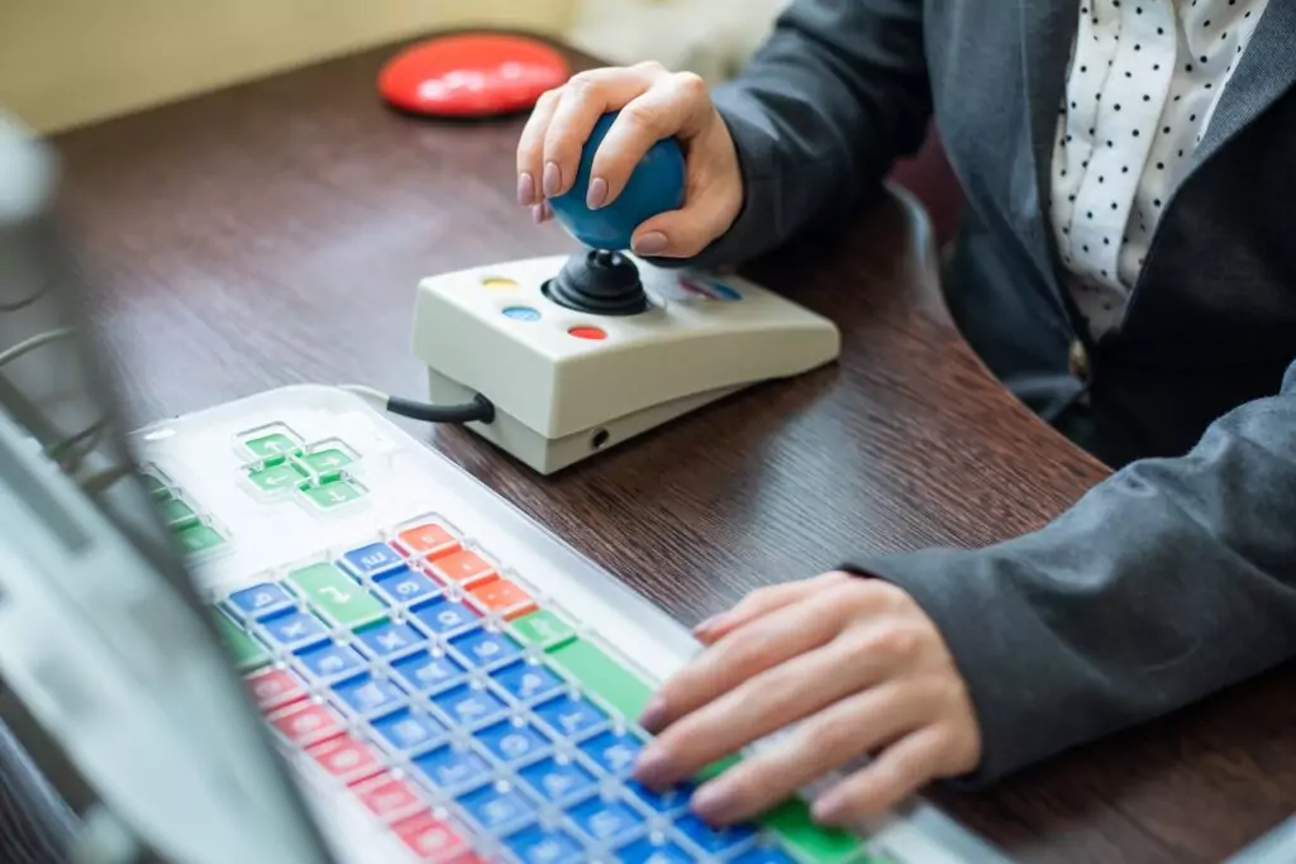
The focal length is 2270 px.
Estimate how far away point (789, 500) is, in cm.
89.9
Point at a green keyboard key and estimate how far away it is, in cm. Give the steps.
Pixel: (603, 677)
Endpoints: (558, 645), (646, 706)
Size in pixels = √((646 - 558)² + (706 - 645)²) = 107 px
Physical size ≈ 3.6 cm
Depth = focal length · physical size / size in pixels = 2270 · 3.6 / 107 = 76.4 cm
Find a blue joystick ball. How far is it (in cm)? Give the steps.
Pixel: (632, 200)
Endpoints: (567, 229), (684, 154)
Size in pixels = √((684 - 567)² + (229 - 154)²) = 139 px
Physical size ≈ 5.7 cm
Depth = focal length · physical size / size in pixels = 2270 · 5.7 / 139 = 93.1 cm
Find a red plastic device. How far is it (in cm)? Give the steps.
Pixel: (472, 75)
Endpoints: (379, 84), (568, 67)
Size in pixels = √((568 - 379)² + (84 - 67)²) = 190 px
Physical size ≈ 10.3 cm
Depth = focal length · physical size / size in pixels = 2270 · 10.3 / 190 = 123.1 cm
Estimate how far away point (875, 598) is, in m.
0.780
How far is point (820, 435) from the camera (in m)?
0.945
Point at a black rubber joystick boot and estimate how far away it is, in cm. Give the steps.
Pixel: (599, 285)
Endpoints: (548, 281), (643, 289)
Size in pixels = √((643 - 548)² + (289 - 281)²) = 95 px
Physical size ≈ 3.9 cm
Depth = focal length · physical size / size in pixels = 2270 · 3.9 / 95 = 93.2 cm
